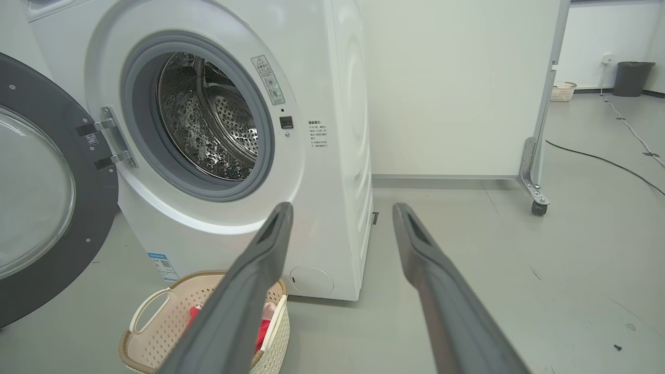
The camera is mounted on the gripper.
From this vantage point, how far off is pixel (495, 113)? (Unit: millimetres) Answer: About 915 mm from the camera.
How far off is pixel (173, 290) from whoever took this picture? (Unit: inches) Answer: I'd estimate 23.2 in.
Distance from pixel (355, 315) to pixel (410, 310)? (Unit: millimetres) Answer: My estimate is 138 mm.
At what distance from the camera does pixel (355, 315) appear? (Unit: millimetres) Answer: I'd estimate 643 mm.
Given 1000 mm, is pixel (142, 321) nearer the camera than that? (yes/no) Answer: yes
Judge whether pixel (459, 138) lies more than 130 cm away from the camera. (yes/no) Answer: no
